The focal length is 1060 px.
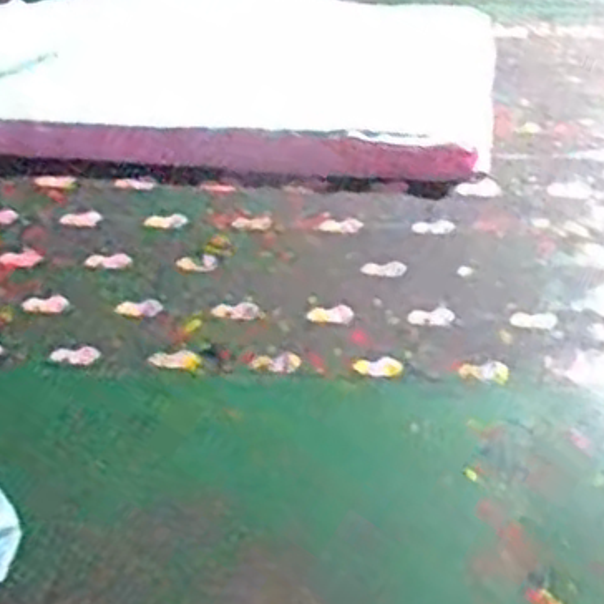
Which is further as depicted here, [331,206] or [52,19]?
[52,19]

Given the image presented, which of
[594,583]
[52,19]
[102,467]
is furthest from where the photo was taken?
[52,19]

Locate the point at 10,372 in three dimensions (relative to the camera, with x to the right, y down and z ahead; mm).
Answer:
(-218, 51, 810)

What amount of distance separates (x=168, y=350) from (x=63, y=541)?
0.163m

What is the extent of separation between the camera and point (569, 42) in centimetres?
104.0

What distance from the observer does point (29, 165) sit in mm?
968

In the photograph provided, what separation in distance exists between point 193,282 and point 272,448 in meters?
0.168

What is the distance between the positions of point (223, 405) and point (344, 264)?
0.152 meters

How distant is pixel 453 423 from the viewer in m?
0.744

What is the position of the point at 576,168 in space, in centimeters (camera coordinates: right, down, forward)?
(24.1, -11.7, 92.1)

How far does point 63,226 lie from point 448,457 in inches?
15.32

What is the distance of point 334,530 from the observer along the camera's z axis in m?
0.711

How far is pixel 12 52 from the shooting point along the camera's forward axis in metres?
1.034

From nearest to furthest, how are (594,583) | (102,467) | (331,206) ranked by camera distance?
1. (594,583)
2. (102,467)
3. (331,206)

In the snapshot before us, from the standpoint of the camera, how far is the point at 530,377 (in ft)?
2.498

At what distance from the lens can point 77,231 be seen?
90.4cm

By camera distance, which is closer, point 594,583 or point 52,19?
point 594,583

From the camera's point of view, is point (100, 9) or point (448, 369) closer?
point (448, 369)

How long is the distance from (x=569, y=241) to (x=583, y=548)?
0.272 m

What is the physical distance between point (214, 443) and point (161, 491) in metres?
0.049

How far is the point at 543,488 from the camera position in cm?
70.0

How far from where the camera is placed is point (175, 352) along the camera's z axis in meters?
0.807

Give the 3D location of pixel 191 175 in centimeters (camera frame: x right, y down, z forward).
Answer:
(-9.9, -11.4, 94.7)
